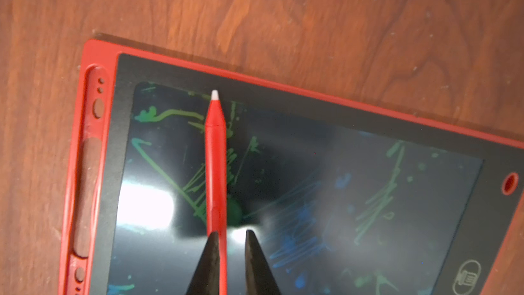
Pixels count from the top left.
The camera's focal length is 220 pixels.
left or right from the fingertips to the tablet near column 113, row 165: left
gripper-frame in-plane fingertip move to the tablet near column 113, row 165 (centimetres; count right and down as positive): (-5.7, -2.7)
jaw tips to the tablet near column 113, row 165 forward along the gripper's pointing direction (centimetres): 1.7
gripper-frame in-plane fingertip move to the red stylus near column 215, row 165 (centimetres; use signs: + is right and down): (-0.9, -3.0)
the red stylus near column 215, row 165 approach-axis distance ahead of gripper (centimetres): 1.3
